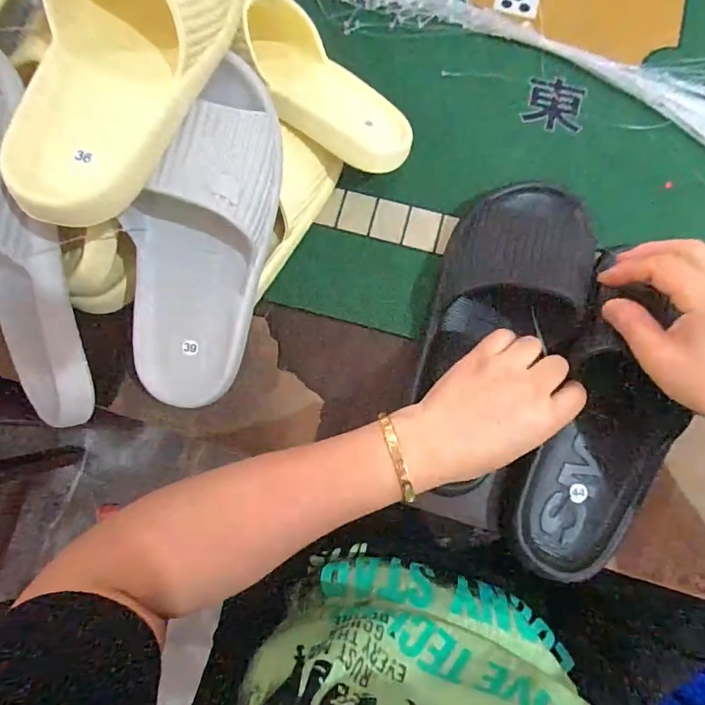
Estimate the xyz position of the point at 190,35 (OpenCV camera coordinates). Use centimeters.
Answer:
(-10.1, -19.8, 29.3)

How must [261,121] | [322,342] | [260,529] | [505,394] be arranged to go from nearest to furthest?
[260,529]
[505,394]
[261,121]
[322,342]

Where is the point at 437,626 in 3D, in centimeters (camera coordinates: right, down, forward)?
(6.2, 19.9, 34.0)

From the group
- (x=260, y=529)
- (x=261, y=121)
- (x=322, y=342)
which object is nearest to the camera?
(x=260, y=529)

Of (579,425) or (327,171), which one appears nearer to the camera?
(579,425)

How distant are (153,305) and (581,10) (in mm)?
517

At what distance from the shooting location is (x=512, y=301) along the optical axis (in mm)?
367

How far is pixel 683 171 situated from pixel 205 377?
46.8cm

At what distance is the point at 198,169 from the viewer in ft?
1.043

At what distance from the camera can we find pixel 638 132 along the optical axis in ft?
1.457

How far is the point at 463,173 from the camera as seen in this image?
0.457 meters

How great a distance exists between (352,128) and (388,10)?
0.601 ft

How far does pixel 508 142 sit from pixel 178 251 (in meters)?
0.328

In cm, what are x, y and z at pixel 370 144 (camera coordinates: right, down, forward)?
(1.5, -17.5, 39.3)

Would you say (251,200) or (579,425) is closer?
(251,200)

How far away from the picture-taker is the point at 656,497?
1.274 ft

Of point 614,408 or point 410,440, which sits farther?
point 614,408

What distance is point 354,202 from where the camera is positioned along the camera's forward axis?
438 millimetres

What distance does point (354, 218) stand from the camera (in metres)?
0.435

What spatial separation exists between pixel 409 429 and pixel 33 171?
275 mm

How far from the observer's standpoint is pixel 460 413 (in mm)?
303

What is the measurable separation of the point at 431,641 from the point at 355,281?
28.8 centimetres

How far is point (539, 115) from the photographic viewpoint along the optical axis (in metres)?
0.460
